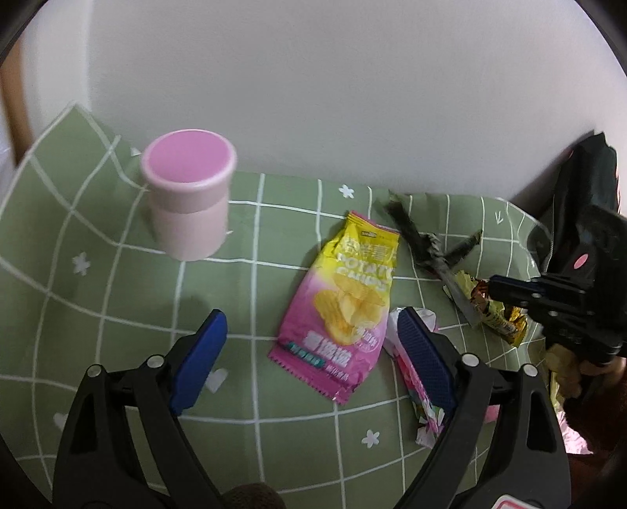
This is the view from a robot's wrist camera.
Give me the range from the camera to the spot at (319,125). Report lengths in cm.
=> 16.2 cm.
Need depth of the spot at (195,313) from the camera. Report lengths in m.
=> 0.128 m.
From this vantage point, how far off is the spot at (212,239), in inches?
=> 5.4 in.
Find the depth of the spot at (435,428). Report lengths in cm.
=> 11.8 cm.
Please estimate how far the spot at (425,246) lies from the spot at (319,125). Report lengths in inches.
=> 5.7 in.
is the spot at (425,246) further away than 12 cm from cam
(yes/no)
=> Yes.
